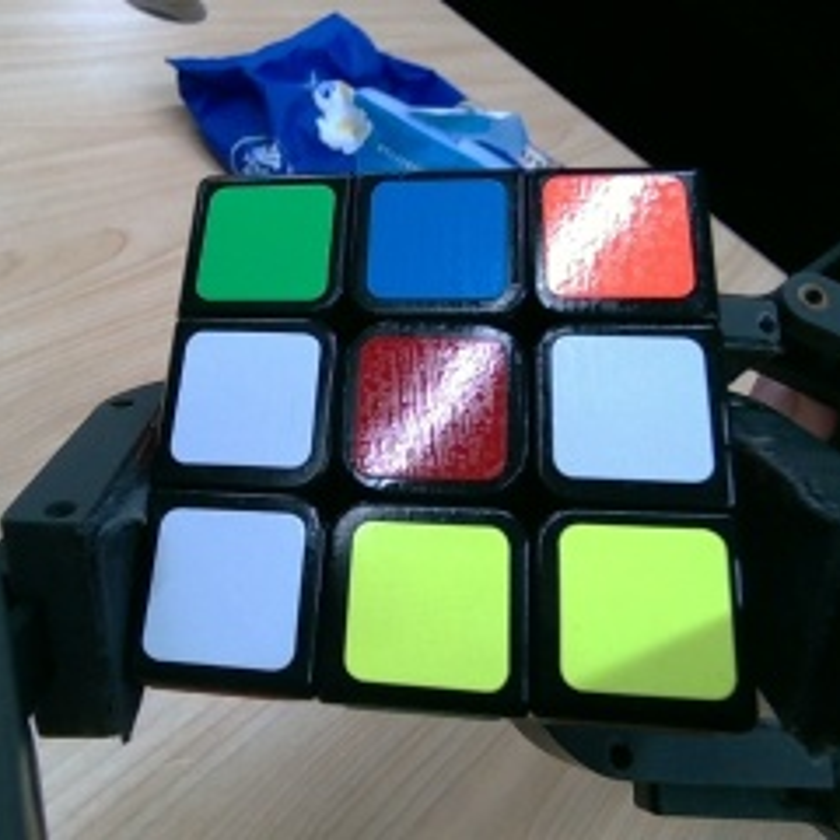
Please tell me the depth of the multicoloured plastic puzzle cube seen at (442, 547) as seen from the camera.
Close to 0.078 m.
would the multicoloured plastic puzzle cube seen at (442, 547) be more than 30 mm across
Yes
